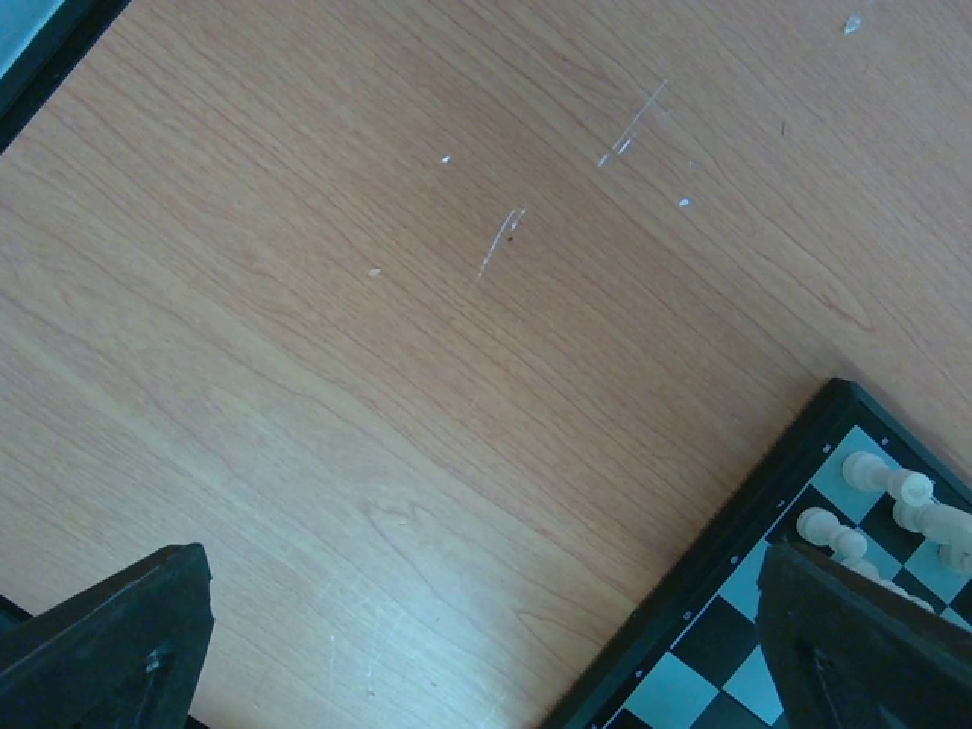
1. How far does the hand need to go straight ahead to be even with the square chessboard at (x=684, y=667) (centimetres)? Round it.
about 11 centimetres
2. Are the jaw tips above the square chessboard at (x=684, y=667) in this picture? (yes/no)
yes
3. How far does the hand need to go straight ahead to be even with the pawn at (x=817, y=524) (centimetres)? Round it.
about 13 centimetres
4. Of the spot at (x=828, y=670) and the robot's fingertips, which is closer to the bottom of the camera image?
the spot at (x=828, y=670)
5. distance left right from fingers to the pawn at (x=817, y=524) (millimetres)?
right: 143 millimetres
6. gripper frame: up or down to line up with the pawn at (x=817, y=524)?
down
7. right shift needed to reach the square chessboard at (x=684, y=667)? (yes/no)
yes
